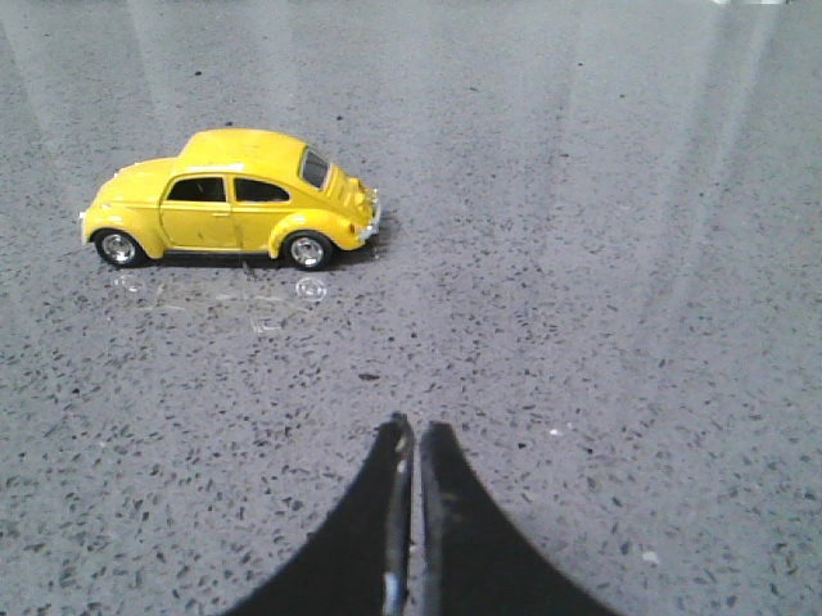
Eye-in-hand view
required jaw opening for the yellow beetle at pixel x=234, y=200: 49 mm.
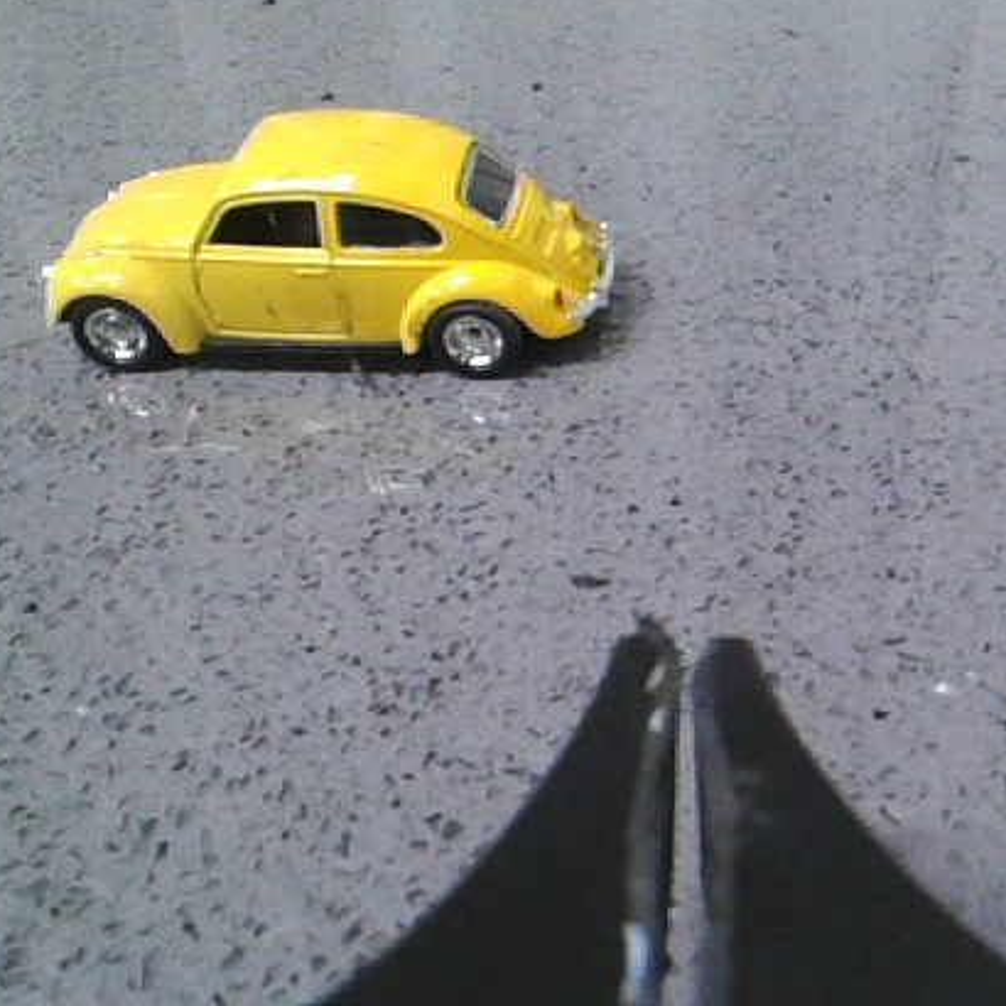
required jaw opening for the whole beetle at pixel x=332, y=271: 48 mm.
